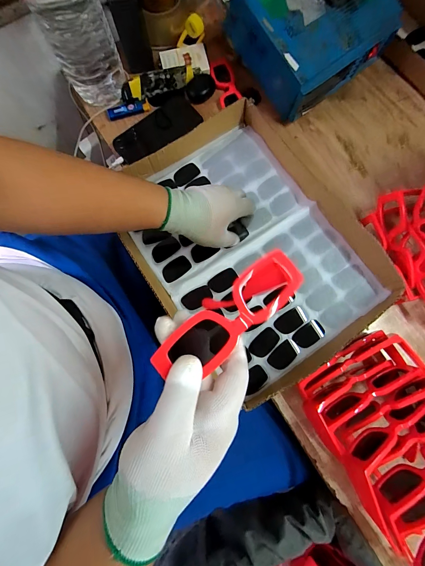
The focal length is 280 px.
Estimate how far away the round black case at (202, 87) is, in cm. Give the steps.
Endpoints: (188, 98), (213, 78)
True size ≈ 6.2 cm
Size in pixels = √((213 - 188)² + (98 - 78)²) = 32 px
Distance = focal length · true size / size in pixels = 280 · 6.2 / 32 = 54.2 cm
